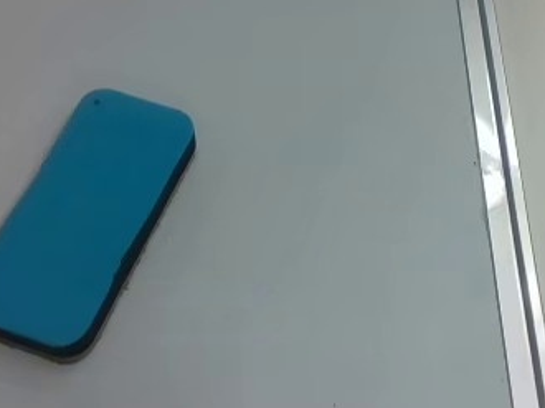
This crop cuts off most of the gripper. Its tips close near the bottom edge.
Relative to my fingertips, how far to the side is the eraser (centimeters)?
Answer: Left by 10.8 centimetres
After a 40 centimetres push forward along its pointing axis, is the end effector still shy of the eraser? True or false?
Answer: False
